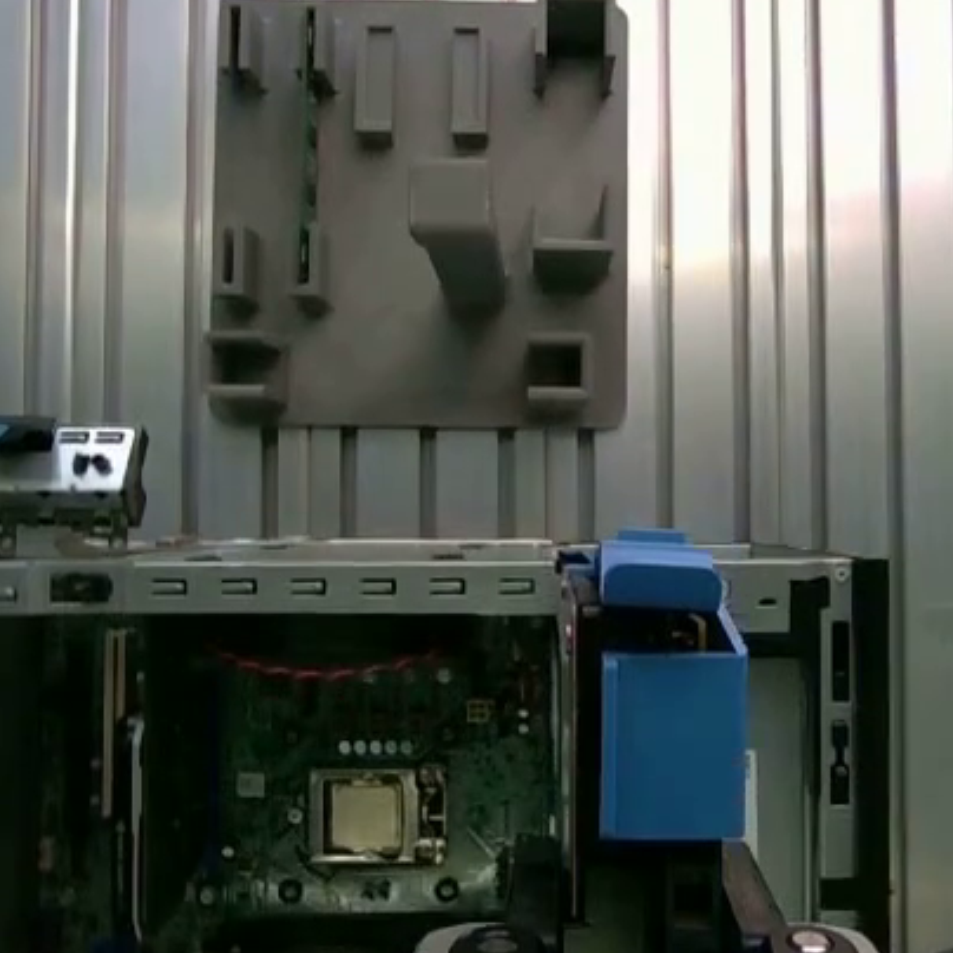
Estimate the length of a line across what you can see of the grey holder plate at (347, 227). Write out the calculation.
Real span ≈ 21.4 cm
Edges: (417, 1), (417, 425)
Span in pixels = 425 − 1 = 424 px
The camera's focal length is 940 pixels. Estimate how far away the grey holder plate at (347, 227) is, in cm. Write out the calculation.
Depth = focal length × real span / span in pixels = 940 × 21.4 / 424 = 47.4 cm
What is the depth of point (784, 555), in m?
0.42
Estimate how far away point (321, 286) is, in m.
0.44
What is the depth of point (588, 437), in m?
0.47
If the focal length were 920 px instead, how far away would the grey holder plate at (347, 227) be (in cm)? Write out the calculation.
Depth = focal length × real span / span in pixels = 920 × 21.4 / 424 = 46.4 cm
